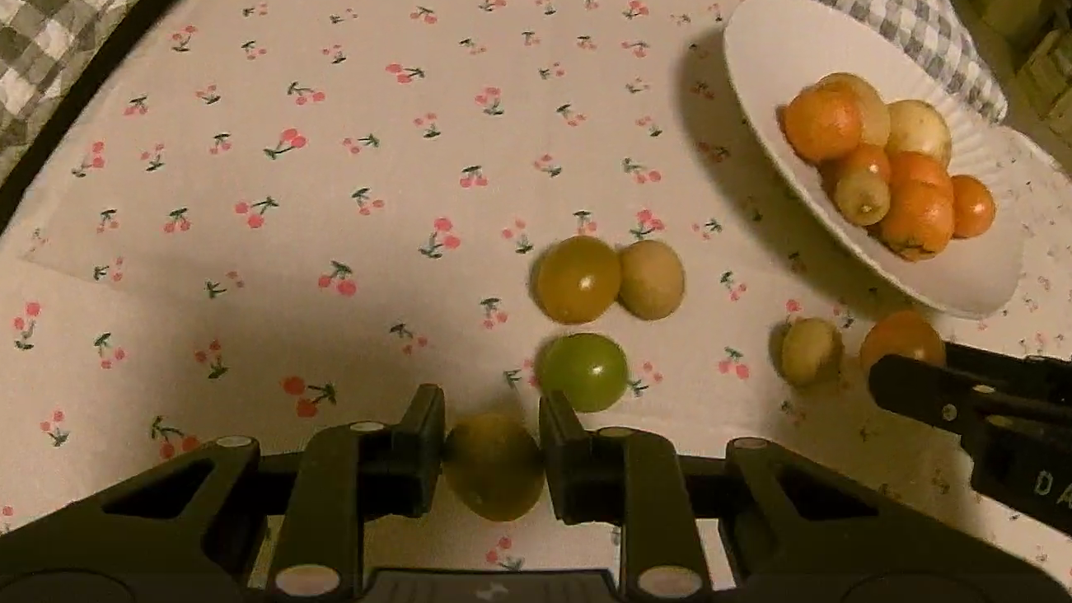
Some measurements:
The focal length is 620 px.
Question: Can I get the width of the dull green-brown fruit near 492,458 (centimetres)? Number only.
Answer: 2.7

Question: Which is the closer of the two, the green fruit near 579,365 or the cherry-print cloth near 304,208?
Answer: green fruit

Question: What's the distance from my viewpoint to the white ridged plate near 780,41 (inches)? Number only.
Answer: 11.7

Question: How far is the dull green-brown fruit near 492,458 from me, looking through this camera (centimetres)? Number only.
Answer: 13.7

